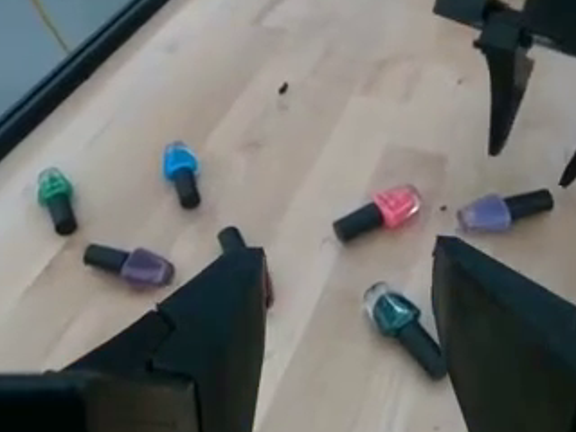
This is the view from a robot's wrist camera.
- In this picture, the dark cap at (105, 258) is left of the gripper or right?
- Left.
- Along the tool's pointing axis, how far past the tip is the purple nail polish bottle at (141, 267) in centimetres?
- 23.0 cm.
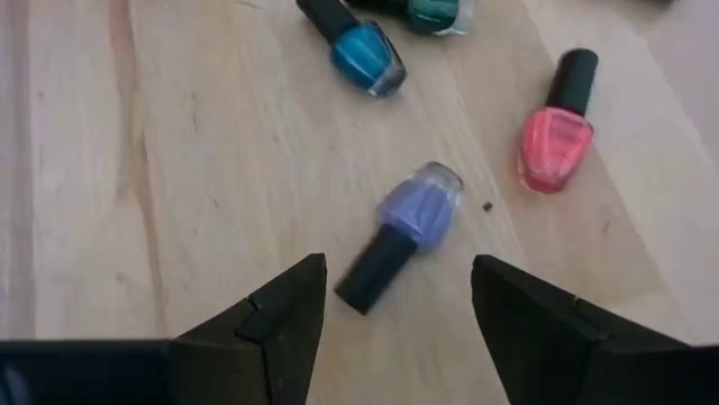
- In this picture, the purple nail polish bottle at (418, 208) is left of the gripper or right?
- Right.
- Along the tool's pointing axis, how far past the tip is the blue glitter bottle at (363, 54) in centimetres?
- 6.9 cm.
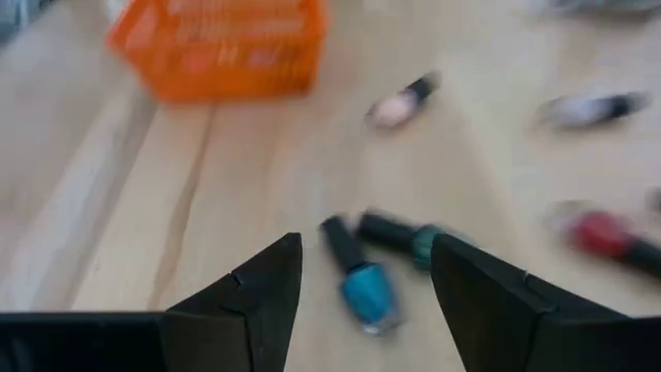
- Along the tool's pointing axis, how far past the tip is the black cap at (345, 247) in centimetres?
- 5.3 cm.
